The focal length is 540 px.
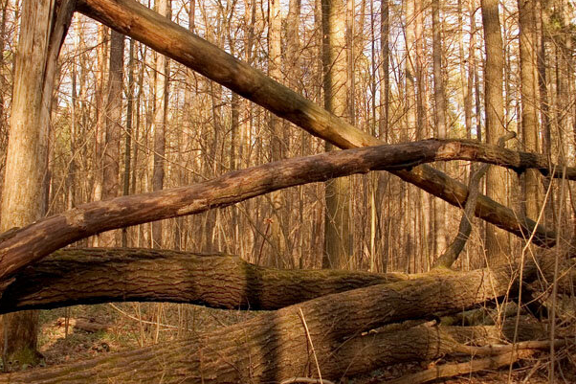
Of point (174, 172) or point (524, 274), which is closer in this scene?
point (524, 274)

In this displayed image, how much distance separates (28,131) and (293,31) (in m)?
7.52

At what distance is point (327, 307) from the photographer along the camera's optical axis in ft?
15.2

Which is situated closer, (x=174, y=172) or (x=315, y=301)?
(x=315, y=301)

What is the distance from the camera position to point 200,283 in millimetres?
4675

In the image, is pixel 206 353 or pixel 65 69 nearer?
pixel 206 353

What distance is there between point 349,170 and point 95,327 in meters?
5.29

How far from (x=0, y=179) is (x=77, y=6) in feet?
24.1

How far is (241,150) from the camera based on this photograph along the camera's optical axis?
12963mm

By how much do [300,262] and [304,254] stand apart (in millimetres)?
5307

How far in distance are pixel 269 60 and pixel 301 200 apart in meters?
3.04

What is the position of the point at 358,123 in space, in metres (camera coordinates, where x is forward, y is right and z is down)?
(12.42, 1.64, -1.60)

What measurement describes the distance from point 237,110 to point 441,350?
6248mm

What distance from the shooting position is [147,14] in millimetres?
4898

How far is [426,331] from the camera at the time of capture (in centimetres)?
519

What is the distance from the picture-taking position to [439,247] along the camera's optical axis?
45.0ft

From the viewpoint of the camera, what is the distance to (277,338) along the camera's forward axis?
4210 millimetres

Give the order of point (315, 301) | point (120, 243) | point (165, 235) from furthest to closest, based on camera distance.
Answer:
point (165, 235) > point (120, 243) > point (315, 301)

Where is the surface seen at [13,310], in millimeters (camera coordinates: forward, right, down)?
(4203, -2095, 905)

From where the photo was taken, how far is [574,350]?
4.96 meters

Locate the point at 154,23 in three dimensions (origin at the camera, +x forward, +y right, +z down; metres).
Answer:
(4.90, -1.22, -1.54)

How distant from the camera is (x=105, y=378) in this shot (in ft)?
11.5

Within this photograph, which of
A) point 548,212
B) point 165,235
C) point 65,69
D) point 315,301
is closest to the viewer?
point 315,301
